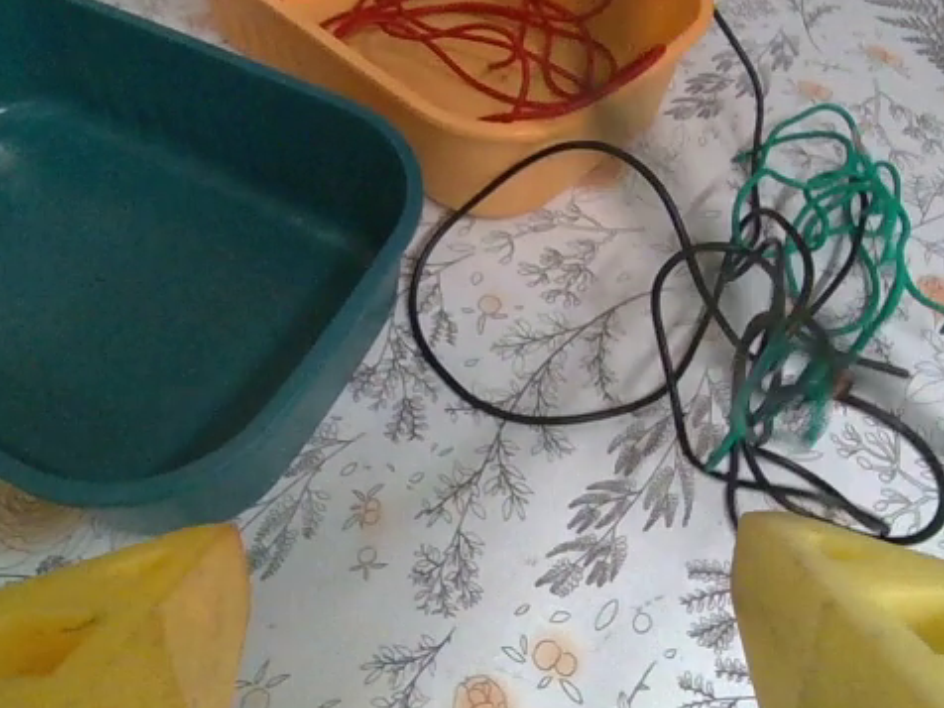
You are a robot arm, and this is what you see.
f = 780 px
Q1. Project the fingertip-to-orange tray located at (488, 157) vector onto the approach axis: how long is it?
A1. 8.4in

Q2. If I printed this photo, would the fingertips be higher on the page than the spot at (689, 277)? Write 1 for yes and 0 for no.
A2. 0

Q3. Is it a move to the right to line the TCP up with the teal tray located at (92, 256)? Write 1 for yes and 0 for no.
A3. 0

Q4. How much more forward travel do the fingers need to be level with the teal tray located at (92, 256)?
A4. 8.3in

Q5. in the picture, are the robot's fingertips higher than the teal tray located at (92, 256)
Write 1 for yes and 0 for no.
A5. 0

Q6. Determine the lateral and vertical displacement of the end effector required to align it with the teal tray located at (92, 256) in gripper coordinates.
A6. left 6.2in, down 2.2in

